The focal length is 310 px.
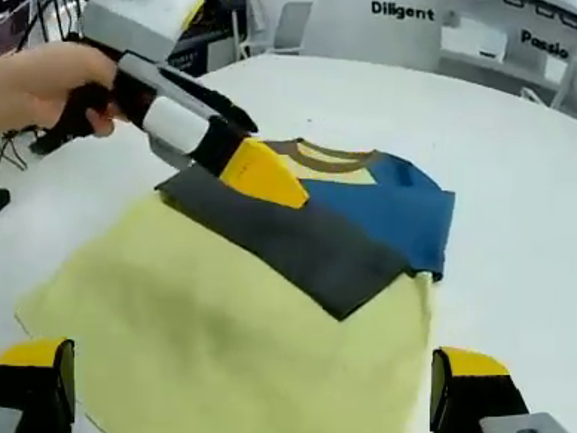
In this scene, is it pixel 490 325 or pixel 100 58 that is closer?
pixel 100 58

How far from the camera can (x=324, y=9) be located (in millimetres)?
2260

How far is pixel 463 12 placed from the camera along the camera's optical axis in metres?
1.791

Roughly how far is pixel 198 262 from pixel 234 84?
650mm

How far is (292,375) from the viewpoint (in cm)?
20.6

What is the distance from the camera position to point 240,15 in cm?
223.9

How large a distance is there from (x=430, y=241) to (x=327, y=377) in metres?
0.169

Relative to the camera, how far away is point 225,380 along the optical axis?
20.2cm

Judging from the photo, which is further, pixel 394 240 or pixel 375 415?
pixel 394 240

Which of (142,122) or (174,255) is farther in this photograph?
(174,255)

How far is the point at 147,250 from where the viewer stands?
1.003 ft

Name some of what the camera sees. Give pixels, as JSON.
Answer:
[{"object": "white tabletop", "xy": [556, 235]}]

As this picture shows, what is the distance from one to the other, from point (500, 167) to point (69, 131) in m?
0.561

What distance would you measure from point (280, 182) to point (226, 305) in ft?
0.435

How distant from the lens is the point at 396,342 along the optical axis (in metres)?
0.223

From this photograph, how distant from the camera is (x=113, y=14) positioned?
128 mm

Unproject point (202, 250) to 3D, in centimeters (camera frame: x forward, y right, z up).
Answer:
(30.5, -8.5, -3.5)

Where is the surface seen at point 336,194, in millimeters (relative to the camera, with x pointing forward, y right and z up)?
(367, 57, 26)
